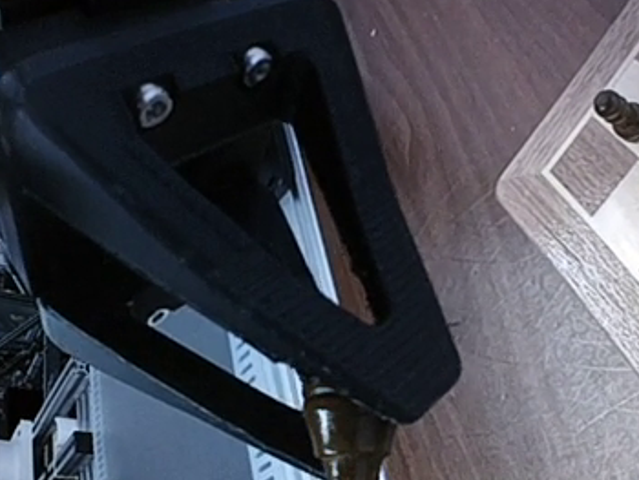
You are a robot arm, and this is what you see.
> Which of the spot at (466,55) and the spot at (15,247) is at the greater distance from the camera? Reply in plain English.
My answer is the spot at (466,55).
> Nearer to camera: the spot at (141,296), or the spot at (397,311)? Reply in plain English.
The spot at (397,311) is closest.
> Which of these is closer to the viewer: the spot at (28,37) or the spot at (492,50)? Reply in plain English.
I'd say the spot at (28,37).
> Report the depth value at the spot at (336,172). Answer in centimetres. Reply in plain English.
11.1 centimeters, roughly.
> What distance is there between the spot at (336,172) and the spot at (141,296)? Answer in centimetres. Reply in plain English.
The distance is about 5.1 centimeters.
